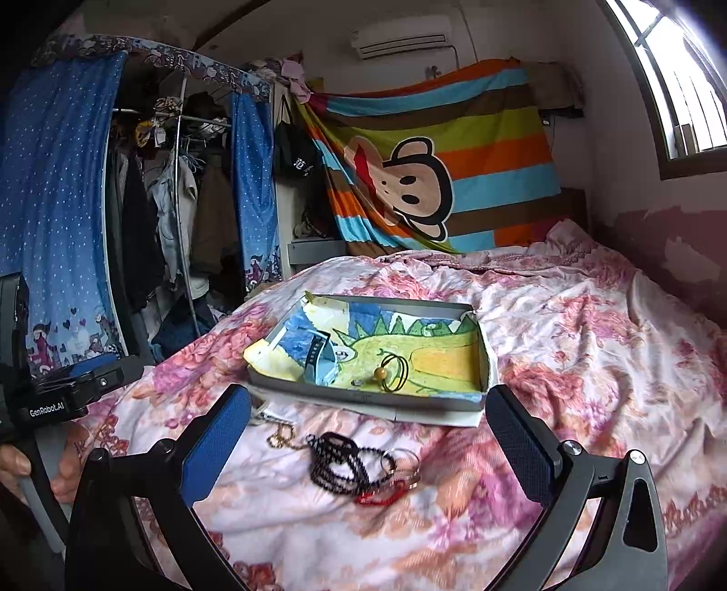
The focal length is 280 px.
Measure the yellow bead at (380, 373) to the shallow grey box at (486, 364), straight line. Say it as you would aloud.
fifteen centimetres
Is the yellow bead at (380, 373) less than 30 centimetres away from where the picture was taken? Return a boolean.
false
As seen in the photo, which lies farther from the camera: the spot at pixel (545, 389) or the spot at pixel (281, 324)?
the spot at pixel (281, 324)
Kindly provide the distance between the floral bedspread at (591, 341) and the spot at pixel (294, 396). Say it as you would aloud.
fifty-five centimetres
